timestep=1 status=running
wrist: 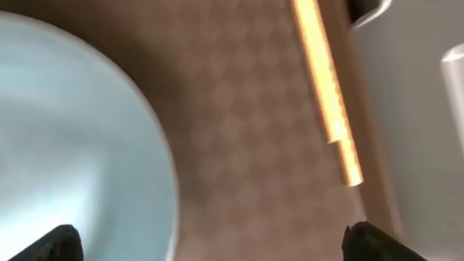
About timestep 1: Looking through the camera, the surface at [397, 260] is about 3 inches away.
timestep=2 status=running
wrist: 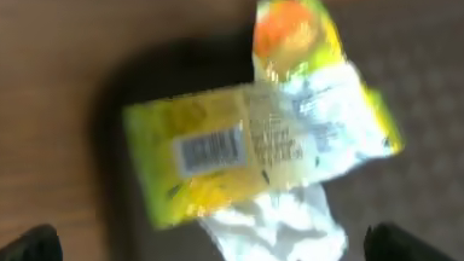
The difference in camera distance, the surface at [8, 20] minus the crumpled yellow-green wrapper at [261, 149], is 2 inches.
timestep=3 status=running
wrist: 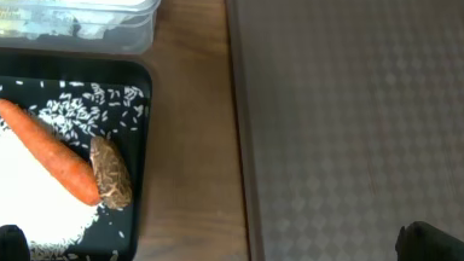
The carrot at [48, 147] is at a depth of 13 inches.
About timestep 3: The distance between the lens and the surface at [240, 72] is 16 inches.
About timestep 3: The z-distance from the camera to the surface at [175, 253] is 14 inches.
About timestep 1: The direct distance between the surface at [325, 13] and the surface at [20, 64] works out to 7 inches.
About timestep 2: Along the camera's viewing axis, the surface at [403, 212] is 9 inches out.
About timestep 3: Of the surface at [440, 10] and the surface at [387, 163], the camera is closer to the surface at [387, 163].
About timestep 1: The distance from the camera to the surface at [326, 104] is 9 inches.
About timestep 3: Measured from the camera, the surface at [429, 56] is 18 inches away.
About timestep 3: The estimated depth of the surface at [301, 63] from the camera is 17 inches.
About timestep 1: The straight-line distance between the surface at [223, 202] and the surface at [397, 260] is 5 inches.
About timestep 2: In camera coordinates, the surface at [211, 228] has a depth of 8 inches.
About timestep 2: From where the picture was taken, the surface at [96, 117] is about 9 inches away.
